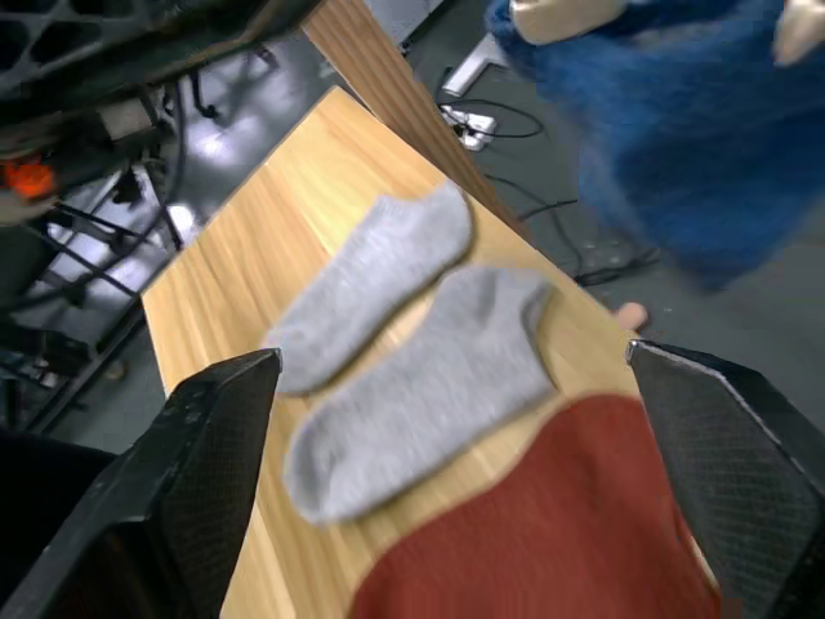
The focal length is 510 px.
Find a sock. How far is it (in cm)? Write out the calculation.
Pixel: (468, 370)
Edge pixels: (284, 475), (546, 302)
Span in pixels = sqrt((546 - 284)^2 + (475 - 302)^2) = 314 px
Actual span ≈ 18.2 cm
Distance from the camera = focal length * actual span / span in pixels = 510 * 18.2 / 314 = 29.6 cm
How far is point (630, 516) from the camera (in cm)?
22.3
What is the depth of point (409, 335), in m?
0.32
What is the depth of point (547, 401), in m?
0.27
